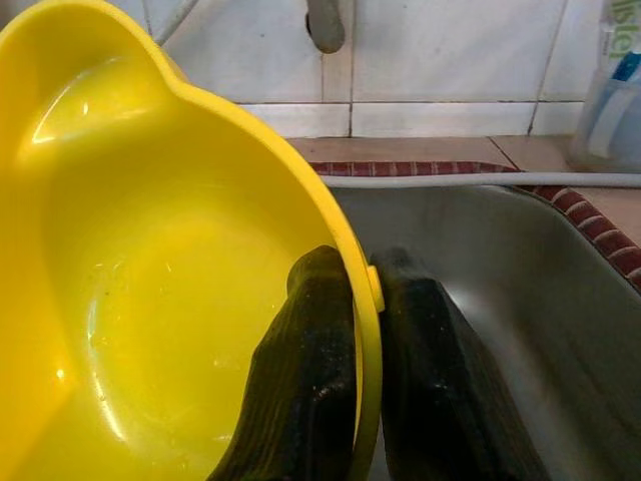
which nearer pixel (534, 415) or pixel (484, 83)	Pixel (534, 415)
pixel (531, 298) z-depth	35.5cm
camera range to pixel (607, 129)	32.5cm
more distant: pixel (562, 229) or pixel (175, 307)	Pixel (562, 229)
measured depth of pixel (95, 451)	13.1cm
